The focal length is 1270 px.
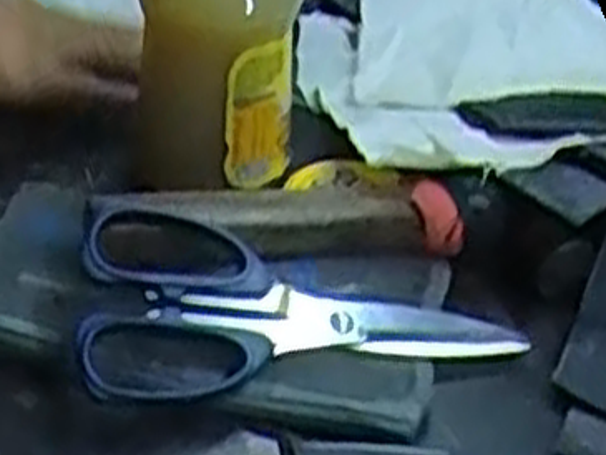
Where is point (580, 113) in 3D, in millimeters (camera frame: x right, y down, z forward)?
(136, -56, 639)

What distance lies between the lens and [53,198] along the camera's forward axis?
567mm

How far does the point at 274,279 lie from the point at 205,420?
0.07 metres

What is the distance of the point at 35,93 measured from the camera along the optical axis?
630 millimetres

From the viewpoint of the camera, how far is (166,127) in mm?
576

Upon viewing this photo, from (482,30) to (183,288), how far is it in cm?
29.8

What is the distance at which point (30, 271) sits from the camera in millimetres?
525

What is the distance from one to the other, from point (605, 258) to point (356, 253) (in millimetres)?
112

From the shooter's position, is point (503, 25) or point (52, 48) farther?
point (503, 25)

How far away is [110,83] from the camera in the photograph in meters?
0.66

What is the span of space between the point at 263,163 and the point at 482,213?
0.10 meters

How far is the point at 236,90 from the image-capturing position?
55.5 centimetres

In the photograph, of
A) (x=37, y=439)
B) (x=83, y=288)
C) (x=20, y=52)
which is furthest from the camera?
(x=20, y=52)

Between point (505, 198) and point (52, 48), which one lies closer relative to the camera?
point (505, 198)

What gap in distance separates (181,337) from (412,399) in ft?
0.31

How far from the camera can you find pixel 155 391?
481 mm

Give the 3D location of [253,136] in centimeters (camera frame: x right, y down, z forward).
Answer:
(-2.2, -4.1, 57.2)

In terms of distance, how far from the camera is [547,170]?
0.57m

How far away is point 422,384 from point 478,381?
2.9 centimetres

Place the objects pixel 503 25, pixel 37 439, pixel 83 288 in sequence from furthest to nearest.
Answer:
pixel 503 25
pixel 83 288
pixel 37 439

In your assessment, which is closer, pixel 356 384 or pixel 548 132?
pixel 356 384

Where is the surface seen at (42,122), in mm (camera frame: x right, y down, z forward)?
(-132, -54, 638)

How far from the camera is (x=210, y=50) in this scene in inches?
21.88
